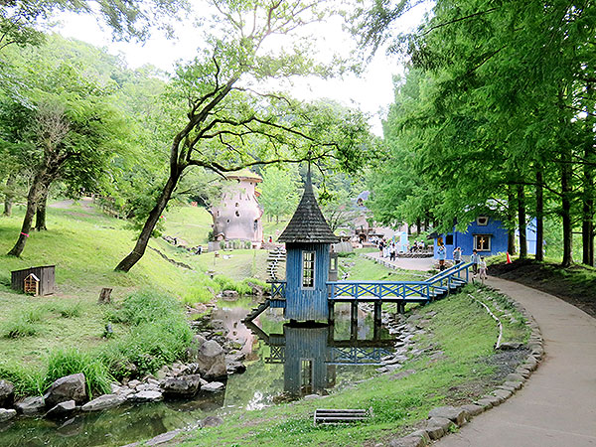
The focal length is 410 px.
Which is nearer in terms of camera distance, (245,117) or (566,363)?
(566,363)

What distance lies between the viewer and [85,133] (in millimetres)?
17156

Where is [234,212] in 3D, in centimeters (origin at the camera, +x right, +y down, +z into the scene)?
(-706, -128, 4541)

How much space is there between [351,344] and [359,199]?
42.0 m

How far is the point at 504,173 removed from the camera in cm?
1441

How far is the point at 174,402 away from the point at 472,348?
6897mm

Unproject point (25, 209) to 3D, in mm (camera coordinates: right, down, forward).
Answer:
(-19279, -1018, 28672)

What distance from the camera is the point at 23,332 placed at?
33.6 ft

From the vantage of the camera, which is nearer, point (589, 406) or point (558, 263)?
point (589, 406)

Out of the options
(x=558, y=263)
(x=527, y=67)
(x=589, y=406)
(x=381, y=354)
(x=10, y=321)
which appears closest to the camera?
(x=589, y=406)

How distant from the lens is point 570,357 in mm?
7320

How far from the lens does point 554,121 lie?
7504 mm

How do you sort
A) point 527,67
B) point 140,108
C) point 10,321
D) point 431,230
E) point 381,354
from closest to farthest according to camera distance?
point 527,67 < point 10,321 < point 381,354 < point 431,230 < point 140,108

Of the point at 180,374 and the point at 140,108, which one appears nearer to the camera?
the point at 180,374

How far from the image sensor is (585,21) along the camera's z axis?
18.7 feet

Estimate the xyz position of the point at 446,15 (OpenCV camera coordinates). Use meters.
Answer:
(2.90, -4.06, 7.91)

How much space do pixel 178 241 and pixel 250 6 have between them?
30633 millimetres

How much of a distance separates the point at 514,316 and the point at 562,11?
299 inches

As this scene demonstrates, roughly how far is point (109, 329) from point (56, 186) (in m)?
12.5

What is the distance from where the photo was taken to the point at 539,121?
7.71m

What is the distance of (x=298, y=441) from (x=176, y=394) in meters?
5.82

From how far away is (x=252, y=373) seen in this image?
11703 millimetres

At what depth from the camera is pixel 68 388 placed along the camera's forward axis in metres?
8.55
